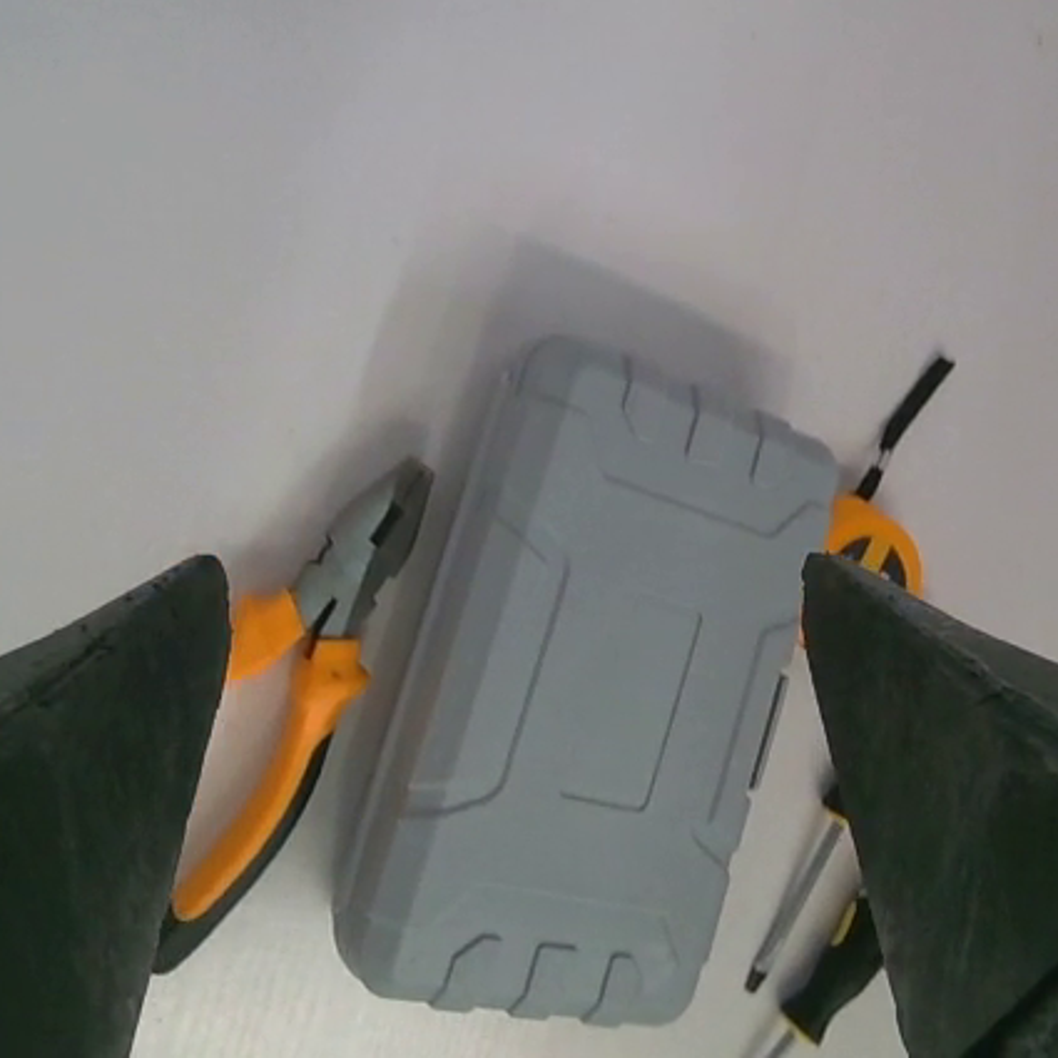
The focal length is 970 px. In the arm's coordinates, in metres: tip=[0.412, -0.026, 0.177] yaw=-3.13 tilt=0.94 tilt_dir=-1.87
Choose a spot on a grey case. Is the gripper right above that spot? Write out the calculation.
Grey case: pixel (551, 827)
Going straight down, the gripper lands at: (310, 525)
Offset right in the image ≈ 0.061 m
Offset up in the image ≈ -0.088 m
Image right, in the arm's axes = (cos(yaw), sin(yaw)) = (cos(-3.13), sin(-3.13)) = (-1.000, -0.012)
Image up, in the arm's axes = (-sin(yaw), cos(yaw)) = (0.012, -1.000)
Move = offset right · image right + offset up · image up = 0.061 · (-1.000, -0.012) + (-0.088) · (0.012, -1.000) = (-0.062, 0.087) m
Target = tip + move = (0.412, -0.026) + (-0.062, 0.087) = (0.350, 0.061) m
Distance to move = √((-0.062)² + 0.087²) = 0.107 m
Lined up (within 0.02 m)? 0.107 ≥ 0.02, so no
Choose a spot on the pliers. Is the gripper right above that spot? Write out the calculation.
Pliers: pixel (329, 603)
Going straight down, the gripper lands at: (310, 525)
Offset right in the image ≈ 0.003 m
Offset up in the image ≈ -0.023 m
Image right, in the arm's axes = (cos(yaw), sin(yaw)) = (cos(-3.13), sin(-3.13)) = (-1.000, -0.012)
Image up, in the arm's axes = (-sin(yaw), cos(yaw)) = (0.012, -1.000)
Move = offset right · image right + offset up · image up = 0.003 · (-1.000, -0.012) + (-0.023) · (0.012, -1.000) = (-0.003, 0.023) m
Target = tip + move = (0.412, -0.026) + (-0.003, 0.023) = (0.409, -0.003) m
Distance to move = √((-0.003)² + 0.023²) = 0.023 m
Lined up (within 0.02 m)? 0.023 ≥ 0.02, so no
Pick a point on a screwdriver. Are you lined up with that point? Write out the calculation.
Screwdriver: pixel (850, 959)
Going straight down, the gripper lands at: (310, 525)
Offset right in the image ≈ 0.203 m
Offset up in the image ≈ -0.173 m
Image right, in the arm's axes = (cos(yaw), sin(yaw)) = (cos(-3.13), sin(-3.13)) = (-1.000, -0.012)
Image up, in the arm's axes = (-sin(yaw), cos(yaw)) = (0.012, -1.000)
Move = offset right · image right + offset up · image up = 0.203 · (-1.000, -0.012) + (-0.173) · (0.012, -1.000) = (-0.205, 0.171) m
Target = tip + move = (0.412, -0.026) + (-0.205, 0.171) = (0.207, 0.145) m
Distance to move = √((-0.205)² + 0.171²) = 0.267 m
Lined up (within 0.02 m)? 0.267 ≥ 0.02, so no
